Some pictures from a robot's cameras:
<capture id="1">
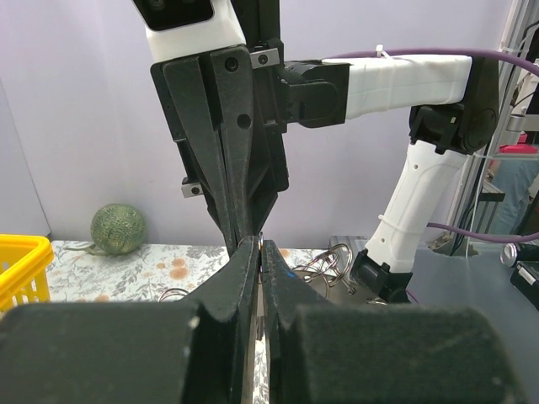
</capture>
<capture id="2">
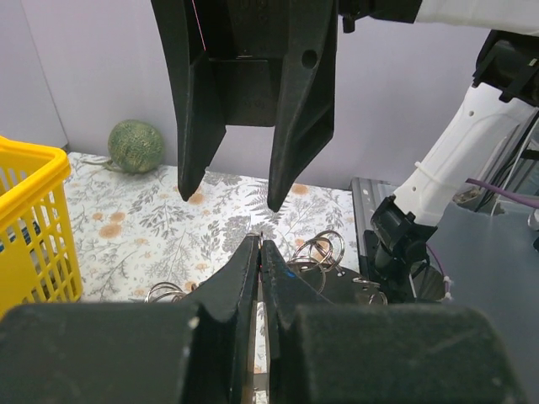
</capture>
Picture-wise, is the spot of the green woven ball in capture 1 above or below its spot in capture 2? below
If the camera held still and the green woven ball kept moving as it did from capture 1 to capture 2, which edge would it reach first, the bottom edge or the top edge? the top edge
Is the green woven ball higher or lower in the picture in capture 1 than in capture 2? lower
